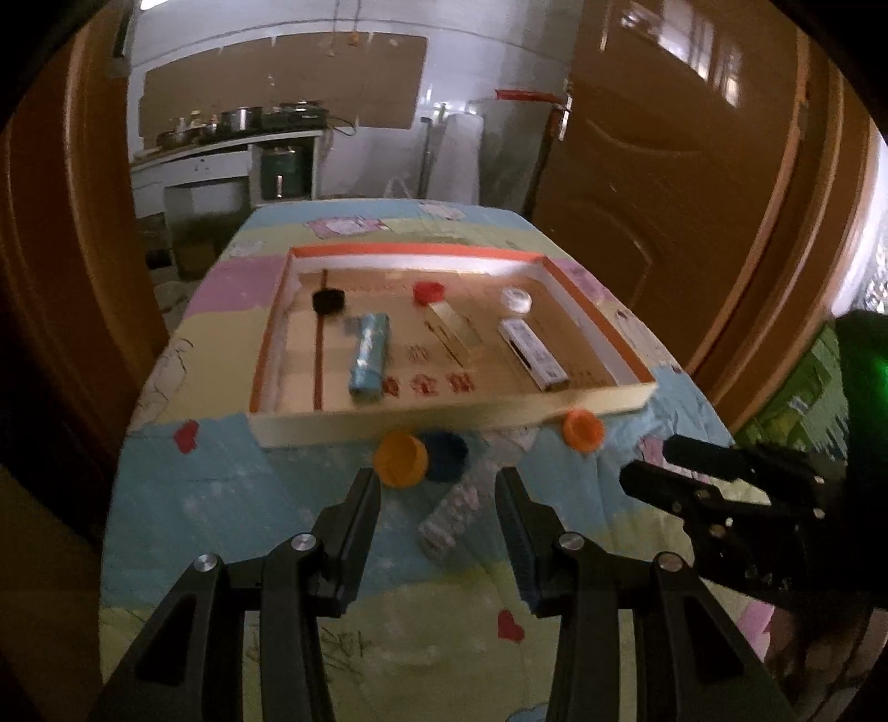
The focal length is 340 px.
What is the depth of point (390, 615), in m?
0.134
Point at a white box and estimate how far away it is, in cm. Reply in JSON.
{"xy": [533, 353], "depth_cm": 26.6}
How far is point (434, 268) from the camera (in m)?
0.366
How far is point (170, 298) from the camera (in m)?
0.895
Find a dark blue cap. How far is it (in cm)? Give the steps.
Position in the image: (444, 454)
Opposite edges: (428, 459), (468, 451)
Span in pixels = sqrt((468 - 428)**2 + (459 - 451)**2) = 41 px
Real span ~ 2.4 cm
Depth = focal length * real span / span in pixels = 340 * 2.4 / 41 = 19.9 cm
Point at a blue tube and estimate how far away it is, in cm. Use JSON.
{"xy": [369, 356], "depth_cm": 23.4}
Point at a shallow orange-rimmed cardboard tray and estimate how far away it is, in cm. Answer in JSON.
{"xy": [444, 414], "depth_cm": 19.6}
